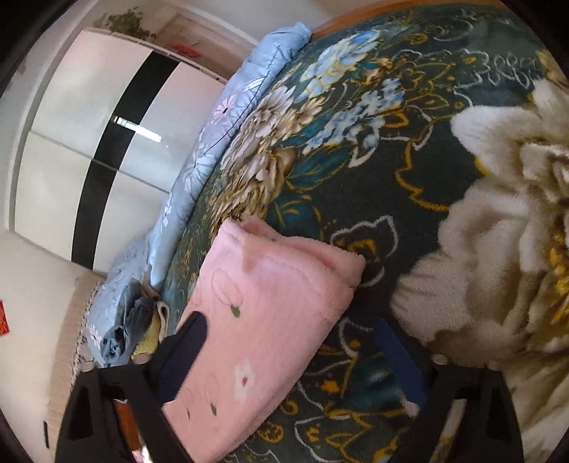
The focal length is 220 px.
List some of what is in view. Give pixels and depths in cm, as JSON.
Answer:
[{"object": "floral blanket", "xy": [355, 150], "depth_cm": 16.6}]

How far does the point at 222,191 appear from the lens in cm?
43.3

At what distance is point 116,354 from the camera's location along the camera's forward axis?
0.41 meters

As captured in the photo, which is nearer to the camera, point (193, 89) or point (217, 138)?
point (217, 138)

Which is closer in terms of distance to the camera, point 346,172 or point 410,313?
point 410,313

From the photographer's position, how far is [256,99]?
1.680 ft

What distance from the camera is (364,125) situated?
165 mm

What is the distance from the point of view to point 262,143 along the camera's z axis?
14.06 inches

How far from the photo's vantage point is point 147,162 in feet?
4.58

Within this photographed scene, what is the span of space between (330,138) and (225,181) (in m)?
0.31

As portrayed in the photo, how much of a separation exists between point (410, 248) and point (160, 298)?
2.495ft

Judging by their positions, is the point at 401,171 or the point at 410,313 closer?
the point at 410,313

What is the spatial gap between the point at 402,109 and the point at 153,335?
0.68 m

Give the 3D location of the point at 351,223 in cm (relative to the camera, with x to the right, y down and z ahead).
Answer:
(4.3, -1.9, 14.7)

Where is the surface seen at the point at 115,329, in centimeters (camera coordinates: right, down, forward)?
(-50.9, 23.2, 46.1)

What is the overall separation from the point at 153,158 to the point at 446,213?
1.91 metres

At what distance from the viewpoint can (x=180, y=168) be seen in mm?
1561

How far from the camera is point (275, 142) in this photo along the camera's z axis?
0.31m
